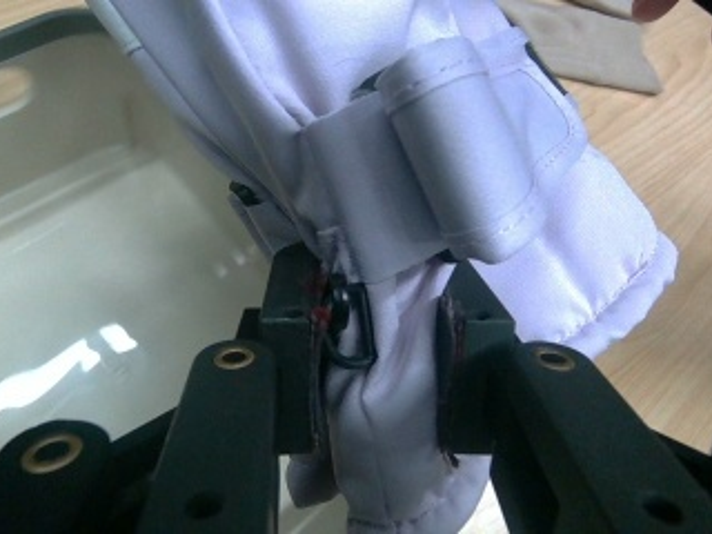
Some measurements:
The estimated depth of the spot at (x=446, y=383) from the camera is 7.9 cm.
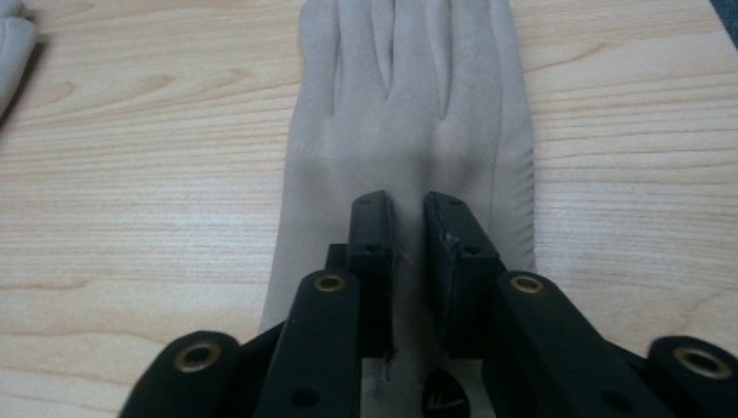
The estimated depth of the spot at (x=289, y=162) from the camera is 12.0 cm.
